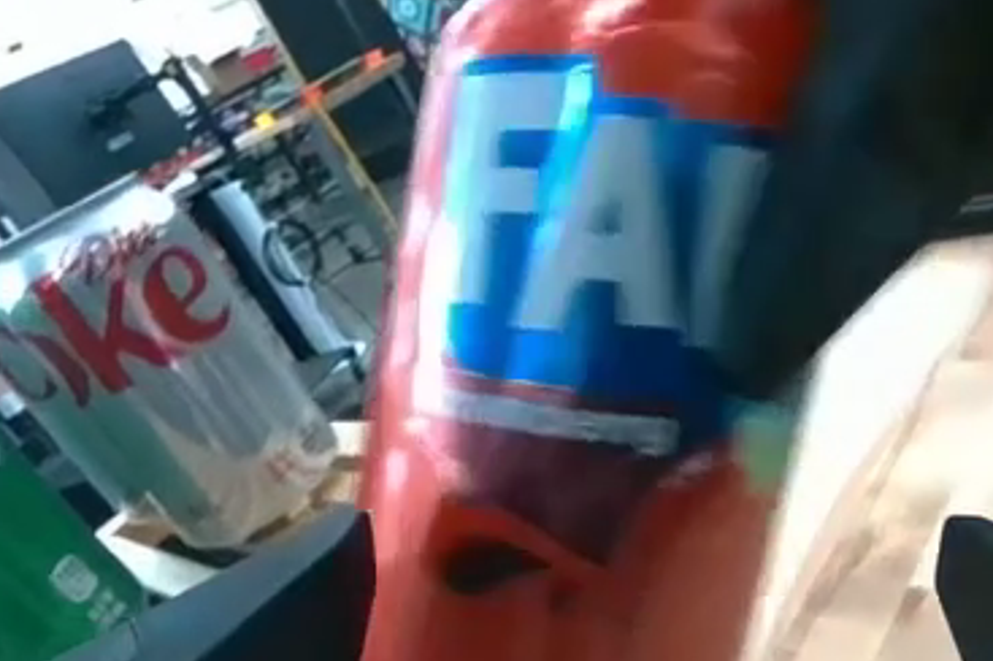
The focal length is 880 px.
Aligning the TCP with the red can at pixel (574,483) requires a shift to the left.
Measured along the approach axis, the fingertips are short of the Coke can at pixel (104,310) by 0.159m.
Relative to the jaws, the side-to-side position of the Coke can at pixel (104,310) is 0.154m left.
In the wrist view, the vertical jog that puts the tool tip in line with the red can at pixel (574,483) is 0.008m up.
